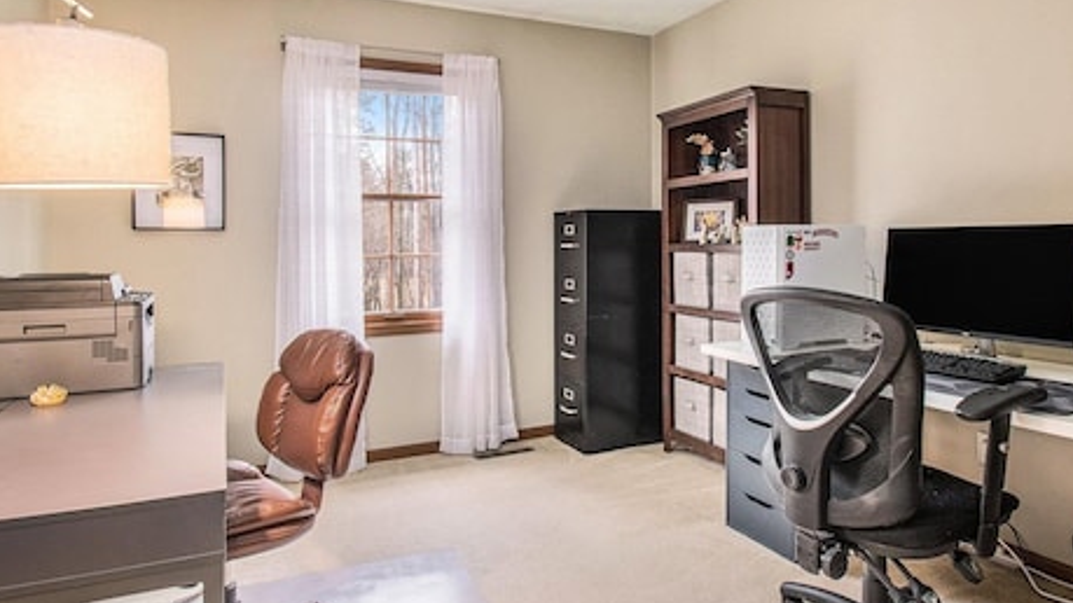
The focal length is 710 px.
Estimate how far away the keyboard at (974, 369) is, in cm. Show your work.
Opposite edges: (923, 358), (1025, 375)
Actual span ≈ 31.8 cm
Apparent span = sqrt((1025 - 923)^2 + (375 - 358)^2) = 103 px
Depth = focal length * actual span / apparent span = 710 * 31.8 / 103 = 219.2 cm
